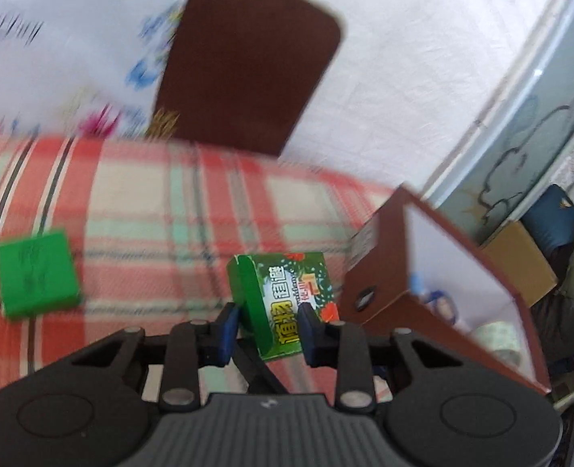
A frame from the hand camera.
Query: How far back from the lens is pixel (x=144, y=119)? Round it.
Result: around 12 inches
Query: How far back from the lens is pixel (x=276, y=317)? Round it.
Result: around 5 inches
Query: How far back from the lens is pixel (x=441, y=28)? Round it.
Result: around 15 inches
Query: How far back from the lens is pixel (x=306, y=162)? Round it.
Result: around 20 inches
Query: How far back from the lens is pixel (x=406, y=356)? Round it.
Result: around 3 inches
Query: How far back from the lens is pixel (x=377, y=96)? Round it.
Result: around 18 inches
